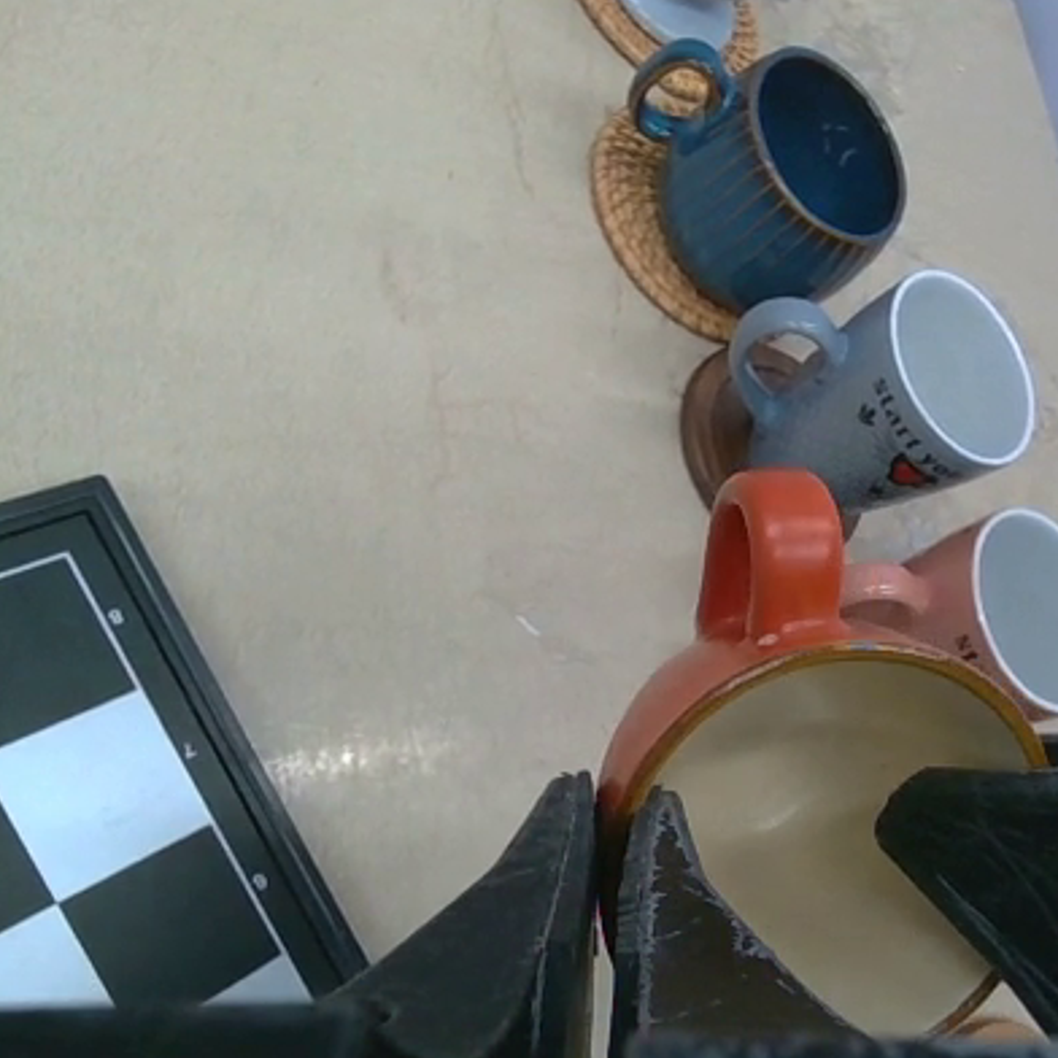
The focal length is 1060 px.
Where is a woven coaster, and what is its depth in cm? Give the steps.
Pixel: (622, 160)
Edges: (606, 124), (693, 330)
Span in pixels = √((693 - 606)² + (330 - 124)²) = 224 px
Actual span ≈ 8.6 cm
Distance from the camera = focal length × actual span / span in pixels = 1060 × 8.6 / 224 = 40.7 cm
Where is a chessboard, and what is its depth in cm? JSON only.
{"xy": [66, 835], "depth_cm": 22.8}
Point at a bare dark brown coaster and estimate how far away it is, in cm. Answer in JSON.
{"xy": [713, 411], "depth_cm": 39.6}
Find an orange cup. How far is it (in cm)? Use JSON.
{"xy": [784, 727], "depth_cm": 14.9}
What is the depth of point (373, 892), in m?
0.284
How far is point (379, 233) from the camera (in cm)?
33.8
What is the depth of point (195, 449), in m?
0.286
